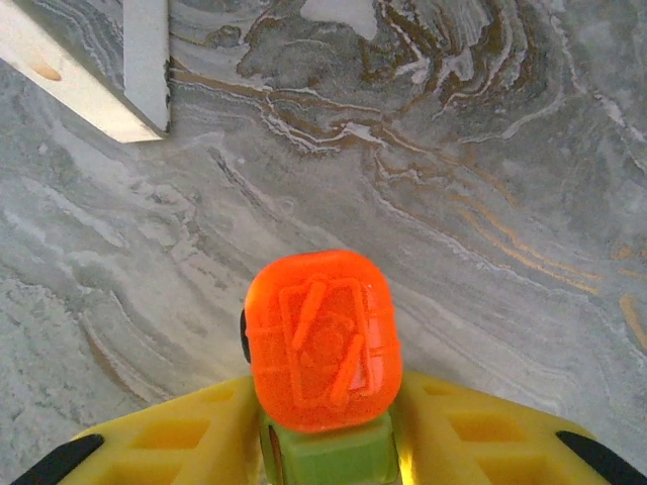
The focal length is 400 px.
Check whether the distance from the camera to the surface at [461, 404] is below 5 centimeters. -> no
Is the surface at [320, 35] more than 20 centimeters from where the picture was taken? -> no
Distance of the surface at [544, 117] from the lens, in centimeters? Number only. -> 10.3
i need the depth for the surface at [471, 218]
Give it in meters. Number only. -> 0.100
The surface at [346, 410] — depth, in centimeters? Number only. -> 6.4
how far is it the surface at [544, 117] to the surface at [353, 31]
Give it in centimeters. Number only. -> 5.6
